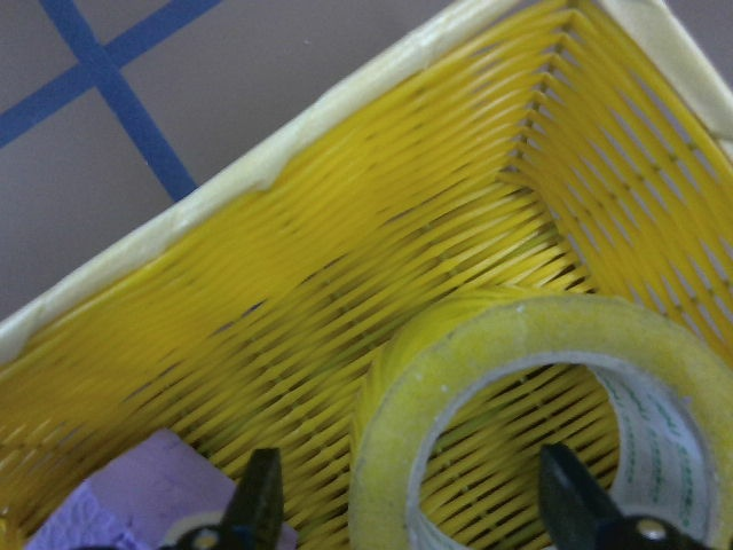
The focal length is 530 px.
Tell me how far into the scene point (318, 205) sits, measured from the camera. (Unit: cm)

14.8 cm.

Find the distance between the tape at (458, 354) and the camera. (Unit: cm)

13.1 cm.

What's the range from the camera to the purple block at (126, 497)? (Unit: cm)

12.7 cm.

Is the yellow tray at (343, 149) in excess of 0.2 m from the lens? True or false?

False.

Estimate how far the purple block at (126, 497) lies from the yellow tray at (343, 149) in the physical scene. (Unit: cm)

10.0 cm.

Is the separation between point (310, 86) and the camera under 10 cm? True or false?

False.

